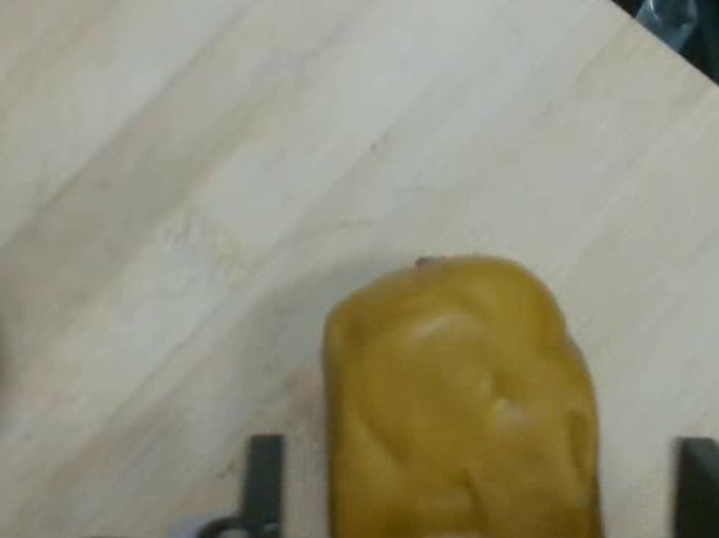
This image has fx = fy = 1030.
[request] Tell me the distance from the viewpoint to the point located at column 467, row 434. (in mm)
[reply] 183 millimetres from the camera.
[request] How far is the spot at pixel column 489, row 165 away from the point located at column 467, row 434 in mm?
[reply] Straight line: 89 millimetres.
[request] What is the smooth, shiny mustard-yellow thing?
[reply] It is a rounded, lumpy object with dents in its surface, though exactly what it is isn't clear.
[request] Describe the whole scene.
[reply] A camera looks down at a light wooden surface with a lumpy, mustard-yellow object near the bottom, partly cut off by the frame. Dark gripper parts show at the bottom on either side of it. The surface ends at the top right corner, where a darker area is visible beyond it.
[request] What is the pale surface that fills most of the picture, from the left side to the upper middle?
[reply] It is a light wooden surface, probably a tabletop, with grain running diagonally.
